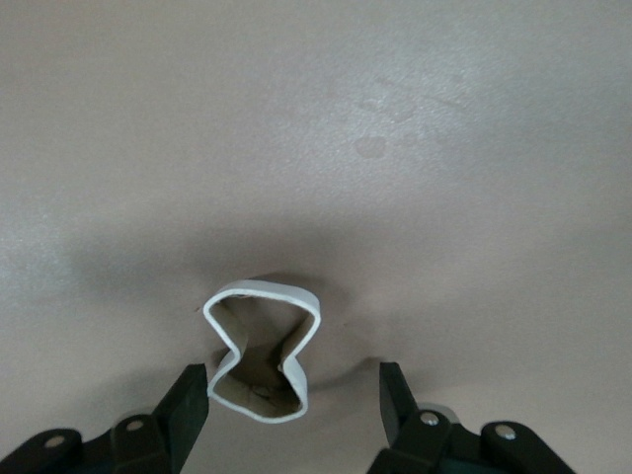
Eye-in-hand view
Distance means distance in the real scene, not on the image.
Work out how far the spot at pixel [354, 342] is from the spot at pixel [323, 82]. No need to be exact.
Estimated: 10 centimetres.
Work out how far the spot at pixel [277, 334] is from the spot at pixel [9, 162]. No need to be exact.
Estimated: 12 centimetres.
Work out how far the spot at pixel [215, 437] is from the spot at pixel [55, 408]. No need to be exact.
Estimated: 7 centimetres.
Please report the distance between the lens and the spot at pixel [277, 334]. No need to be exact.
Close to 15 centimetres.
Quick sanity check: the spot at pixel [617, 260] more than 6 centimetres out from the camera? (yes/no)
yes
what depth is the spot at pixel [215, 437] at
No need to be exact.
About 16 centimetres.
